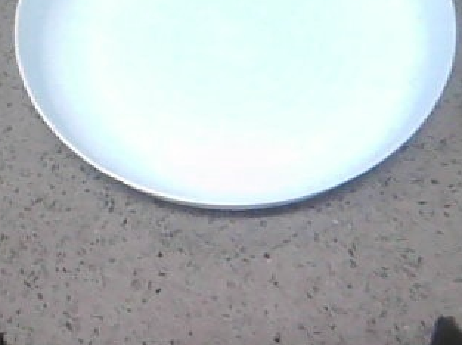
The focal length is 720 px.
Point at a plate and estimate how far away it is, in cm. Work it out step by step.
Pixel: (231, 55)
Edge pixels: (16, 55), (452, 55)
Size in the image = 452 - 16 = 436 px
Actual size ≈ 17.8 cm
Depth = focal length * actual size / size in the image = 720 * 17.8 / 436 = 29.4 cm
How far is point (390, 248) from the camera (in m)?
0.277
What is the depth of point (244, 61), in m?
0.320
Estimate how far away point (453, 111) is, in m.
0.306
